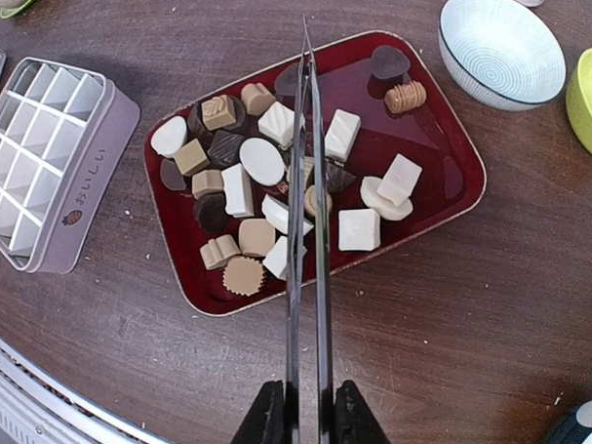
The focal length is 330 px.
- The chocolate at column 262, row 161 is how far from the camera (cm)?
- Somewhere near 23.6 centimetres.
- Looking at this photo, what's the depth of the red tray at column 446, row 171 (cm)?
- 23.4 centimetres, roughly.
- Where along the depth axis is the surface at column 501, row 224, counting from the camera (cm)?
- About 22.5 centimetres.
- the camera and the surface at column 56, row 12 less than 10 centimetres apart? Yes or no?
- No
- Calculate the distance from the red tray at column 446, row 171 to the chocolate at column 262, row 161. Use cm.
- Roughly 13.9 centimetres.
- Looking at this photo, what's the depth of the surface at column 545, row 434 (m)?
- About 0.190 metres.
